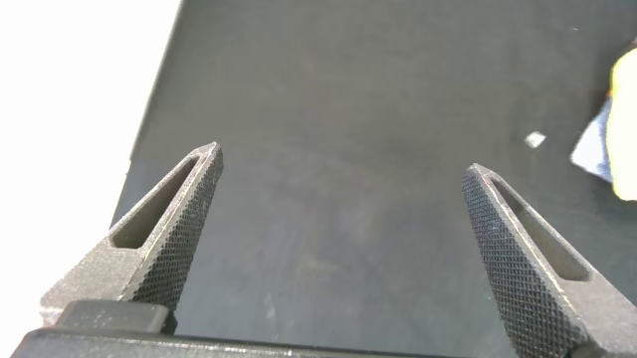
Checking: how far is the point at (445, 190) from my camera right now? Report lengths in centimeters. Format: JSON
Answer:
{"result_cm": 37.2}
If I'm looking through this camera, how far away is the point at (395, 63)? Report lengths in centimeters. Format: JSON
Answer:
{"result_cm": 42.0}
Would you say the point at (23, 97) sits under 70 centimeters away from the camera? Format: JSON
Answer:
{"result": true}
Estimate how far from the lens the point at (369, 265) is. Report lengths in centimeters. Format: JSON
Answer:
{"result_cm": 35.7}
